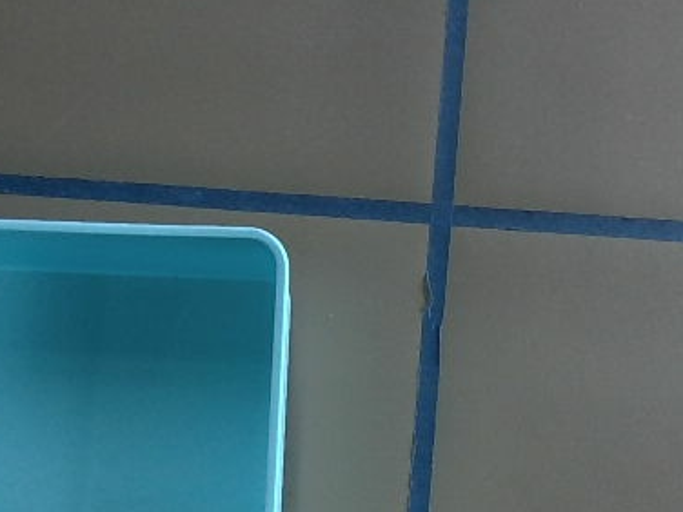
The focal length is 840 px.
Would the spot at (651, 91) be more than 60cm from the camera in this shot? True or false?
False.
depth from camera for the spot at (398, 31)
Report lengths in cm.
About 42.8cm.
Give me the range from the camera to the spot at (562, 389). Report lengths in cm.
I'd estimate 40.3cm.
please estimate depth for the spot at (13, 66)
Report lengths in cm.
Around 43.3cm.
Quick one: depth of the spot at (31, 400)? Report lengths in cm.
It's 40.7cm away.
